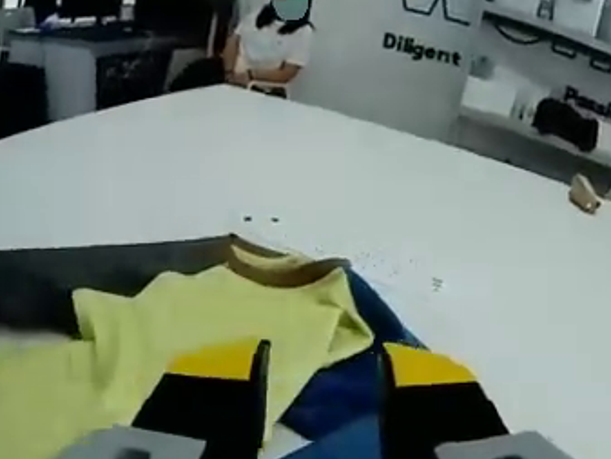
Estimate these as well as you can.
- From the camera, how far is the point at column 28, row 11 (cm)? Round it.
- Approx. 229 cm.
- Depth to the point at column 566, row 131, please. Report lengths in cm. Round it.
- Approx. 156 cm.
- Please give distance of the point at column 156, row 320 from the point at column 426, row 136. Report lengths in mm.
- Approx. 2455 mm.
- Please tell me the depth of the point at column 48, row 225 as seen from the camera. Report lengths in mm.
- Approx. 358 mm.
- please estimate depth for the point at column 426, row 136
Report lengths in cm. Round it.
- Approx. 244 cm.
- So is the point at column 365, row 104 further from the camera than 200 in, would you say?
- No.
